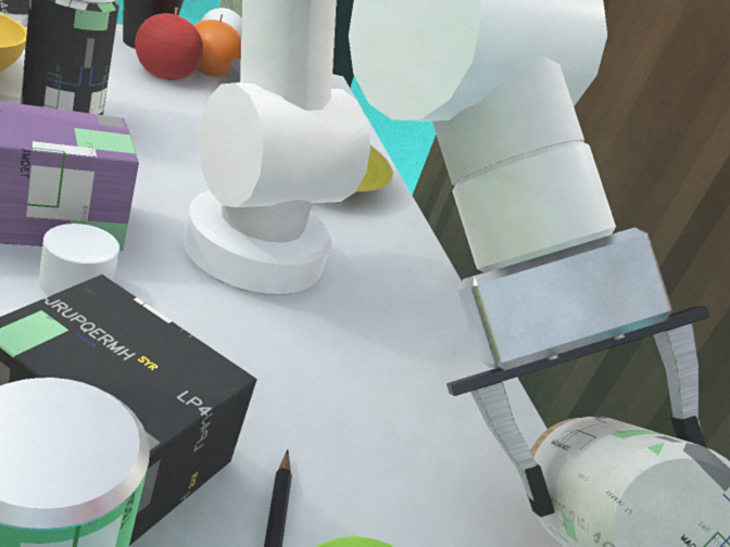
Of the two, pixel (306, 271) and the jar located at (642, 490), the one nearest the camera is the jar located at (642, 490).
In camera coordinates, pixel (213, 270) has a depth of 56.5cm.
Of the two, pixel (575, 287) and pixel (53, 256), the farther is pixel (53, 256).
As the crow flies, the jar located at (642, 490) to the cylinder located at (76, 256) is 35.6cm.
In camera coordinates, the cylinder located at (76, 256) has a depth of 48.1cm.
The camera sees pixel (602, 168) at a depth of 82.8cm.
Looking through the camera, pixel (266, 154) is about 51.0cm away.
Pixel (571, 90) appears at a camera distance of 39.7cm.
